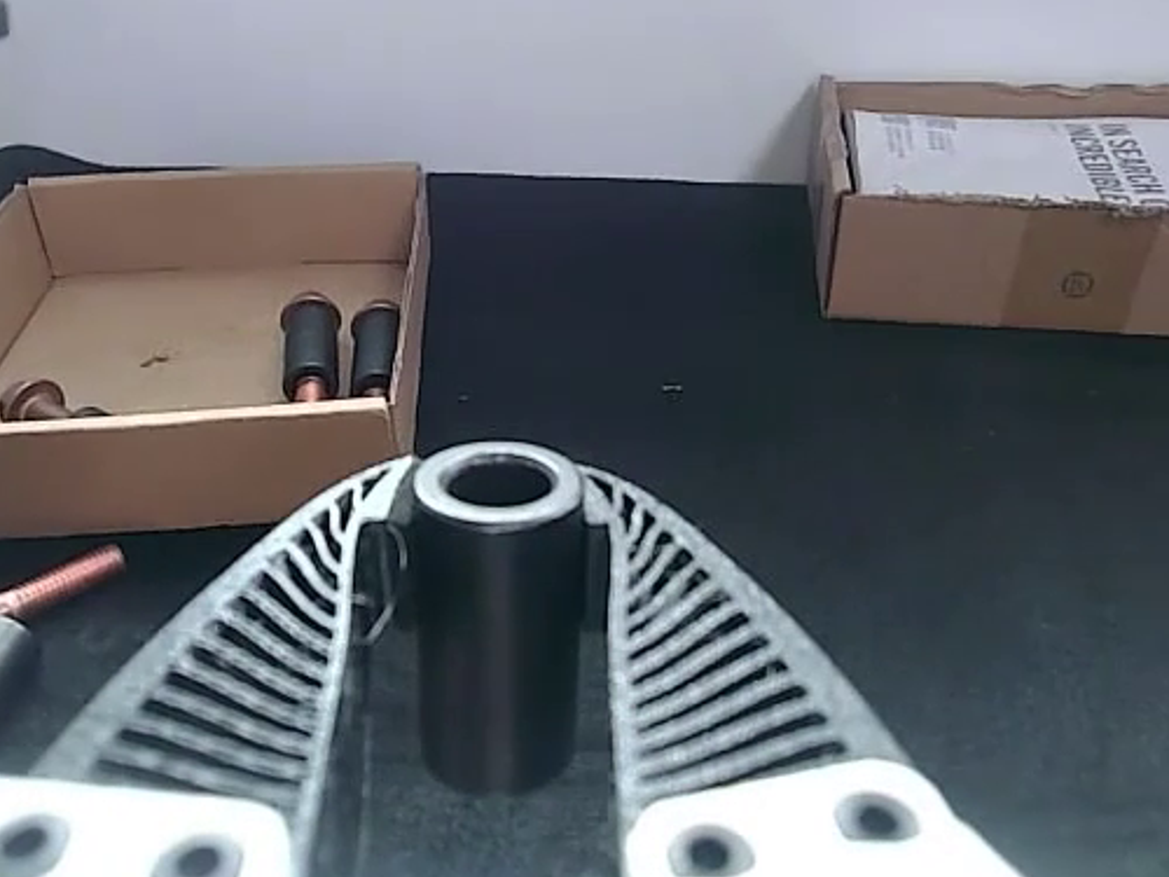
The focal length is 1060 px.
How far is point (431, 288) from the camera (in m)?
0.431
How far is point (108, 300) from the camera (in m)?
0.422
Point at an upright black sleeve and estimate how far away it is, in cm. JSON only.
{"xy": [499, 646], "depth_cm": 12.2}
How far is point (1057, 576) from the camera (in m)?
0.290
